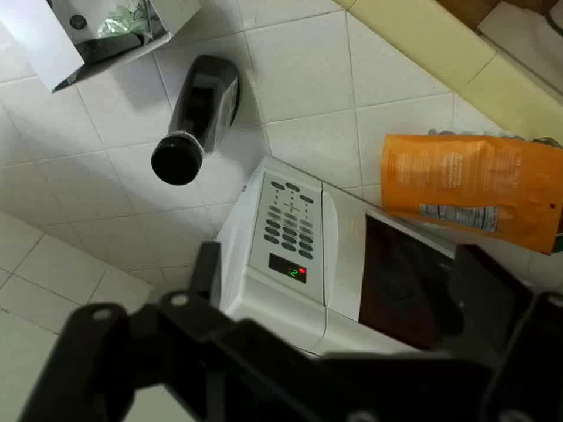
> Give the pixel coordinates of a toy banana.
I don't see any toy banana in this image.
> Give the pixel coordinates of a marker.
No marker in view, so I can't say.
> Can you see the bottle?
Yes
